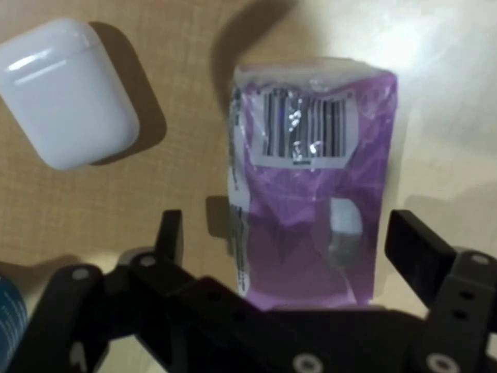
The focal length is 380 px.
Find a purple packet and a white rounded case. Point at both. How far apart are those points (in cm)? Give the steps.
Purple packet: at (297, 186), depth ≈ 15.3 cm
White rounded case: at (64, 96), depth ≈ 14.4 cm
Gap across the image ≈ 9.7 cm
Depth gap = 15.3 - 14.4 = 0.9 cm
Total distance = sqrt(gap across the image^2 + depth gap^2) = sqrt(9.7^2 + 0.9^2) = 9.7 cm
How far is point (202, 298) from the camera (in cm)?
9.1
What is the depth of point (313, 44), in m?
0.157
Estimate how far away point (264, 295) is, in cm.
17.5
